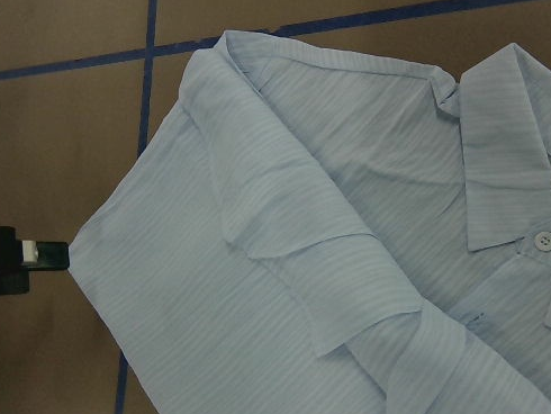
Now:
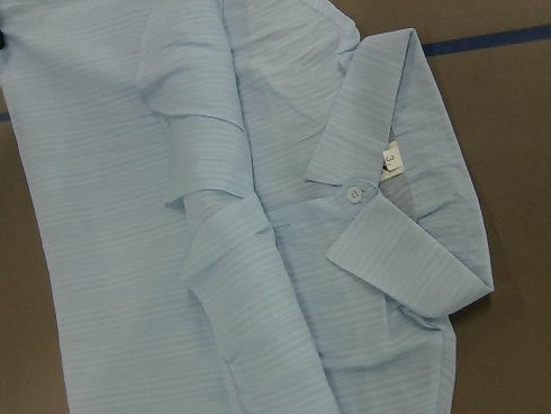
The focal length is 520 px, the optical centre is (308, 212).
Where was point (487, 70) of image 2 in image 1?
[529, 24]
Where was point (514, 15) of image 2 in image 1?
out of view
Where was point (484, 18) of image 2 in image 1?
out of view
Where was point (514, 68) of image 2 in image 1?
out of view
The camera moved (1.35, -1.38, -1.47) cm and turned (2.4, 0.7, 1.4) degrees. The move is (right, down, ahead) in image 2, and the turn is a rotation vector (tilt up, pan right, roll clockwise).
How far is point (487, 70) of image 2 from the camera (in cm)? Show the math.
Same point in image 1: (529, 24)
Lens distortion: small
Corrected for the turn = (529, 24) rotated by (-2.4, -0.7, -1.4) degrees = (514, 44)
Shift in x = 514 - 487 = 27 px
Pixels from centre = 514 - 308 = 206 px
Depth = (focal length * move right - pixels from centre * move ahead) / shift = (520 * 1.35 - 206 * (-1.47)) / 27 = (702 - (-302.82)) / 27 = 1004.82 / 27 = 37.2 cm
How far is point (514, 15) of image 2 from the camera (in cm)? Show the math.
Same point in image 1: out of view, so can't triangulate
Depth ~ 36.2 cm
